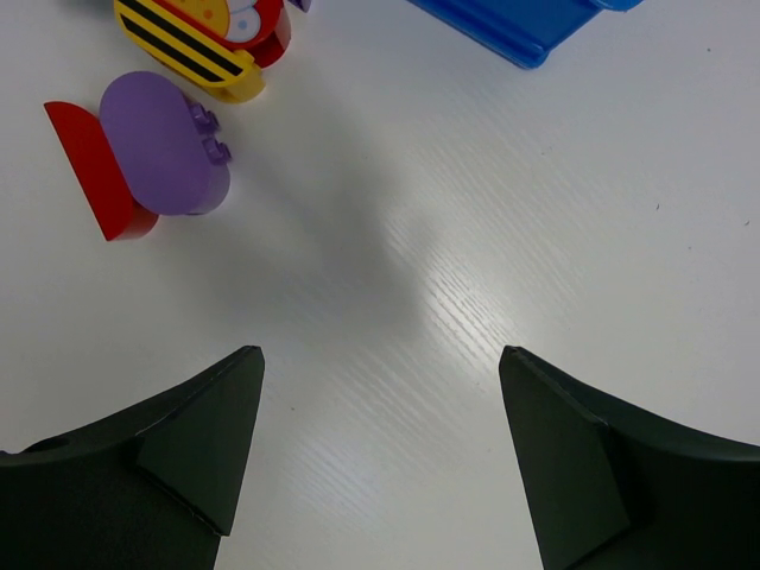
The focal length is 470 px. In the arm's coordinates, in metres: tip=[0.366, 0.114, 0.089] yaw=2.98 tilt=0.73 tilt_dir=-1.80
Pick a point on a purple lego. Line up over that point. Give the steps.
Purple lego: pixel (172, 160)
Spot straight below the gripper: (369, 306)
Offset right in the picture ≈ -0.089 m
Offset up in the picture ≈ 0.072 m
Picture right, in the arm's axes = (cos(yaw), sin(yaw)) = (cos(2.98), sin(2.98)) = (-0.987, 0.161)
Picture up, in the arm's axes = (-sin(yaw), cos(yaw)) = (-0.161, -0.987)
Move = offset right × picture right + offset up × picture up = -0.089 × (-0.987, 0.161) + 0.072 × (-0.161, -0.987) = (0.076, -0.085) m
Goal = tip + move = (0.366, 0.114) + (0.076, -0.085) = (0.442, 0.029) m
Length of the move = √(0.076² + (-0.085)²) = 0.114 m
Lined up to begin with (within 0.02 m)? 0.114 ≥ 0.02, so no
